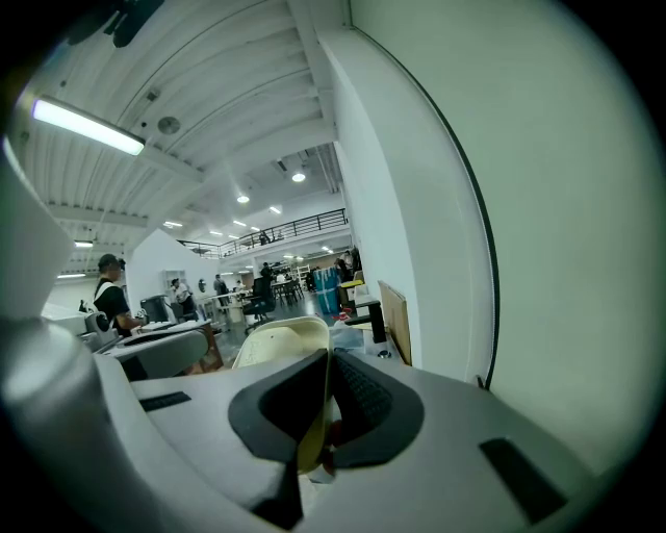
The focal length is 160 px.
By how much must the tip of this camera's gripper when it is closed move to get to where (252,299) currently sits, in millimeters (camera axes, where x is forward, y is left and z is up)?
(2595, 1523, -530)

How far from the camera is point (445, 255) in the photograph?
342 mm

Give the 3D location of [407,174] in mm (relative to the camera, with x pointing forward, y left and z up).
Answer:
(348, -189, 243)

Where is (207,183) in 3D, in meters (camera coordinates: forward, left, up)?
(1.742, 1.838, 1.225)

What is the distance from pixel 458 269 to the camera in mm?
338

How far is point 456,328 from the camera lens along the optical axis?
1.126 feet

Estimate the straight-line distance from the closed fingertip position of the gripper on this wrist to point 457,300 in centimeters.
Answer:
40.2

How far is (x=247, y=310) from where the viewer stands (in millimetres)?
2578

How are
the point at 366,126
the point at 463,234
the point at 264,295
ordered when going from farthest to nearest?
1. the point at 264,295
2. the point at 366,126
3. the point at 463,234

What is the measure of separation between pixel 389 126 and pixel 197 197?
9.551ft

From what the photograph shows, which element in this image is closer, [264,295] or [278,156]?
[278,156]

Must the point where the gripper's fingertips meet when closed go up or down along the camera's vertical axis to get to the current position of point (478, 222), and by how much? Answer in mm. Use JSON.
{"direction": "up", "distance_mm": 177}

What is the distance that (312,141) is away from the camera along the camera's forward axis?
5.215ft

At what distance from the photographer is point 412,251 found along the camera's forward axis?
354 millimetres

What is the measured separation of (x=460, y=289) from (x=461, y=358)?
0.212 metres

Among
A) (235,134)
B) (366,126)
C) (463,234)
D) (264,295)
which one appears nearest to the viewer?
(463,234)

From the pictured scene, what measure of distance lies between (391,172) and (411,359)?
58.2 cm

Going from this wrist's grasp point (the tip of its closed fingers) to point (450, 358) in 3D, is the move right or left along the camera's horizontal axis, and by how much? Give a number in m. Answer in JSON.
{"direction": "right", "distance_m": 0.336}

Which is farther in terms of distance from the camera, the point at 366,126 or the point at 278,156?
the point at 278,156

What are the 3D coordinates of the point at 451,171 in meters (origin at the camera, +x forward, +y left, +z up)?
(0.331, -0.321, 0.267)

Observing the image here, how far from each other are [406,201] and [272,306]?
2.914 metres

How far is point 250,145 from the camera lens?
61.52 inches

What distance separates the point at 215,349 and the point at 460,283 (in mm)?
2709

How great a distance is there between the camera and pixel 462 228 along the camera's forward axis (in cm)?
33.3

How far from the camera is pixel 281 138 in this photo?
156.0cm

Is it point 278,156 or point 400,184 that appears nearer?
point 400,184

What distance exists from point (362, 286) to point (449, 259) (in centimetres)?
227.0
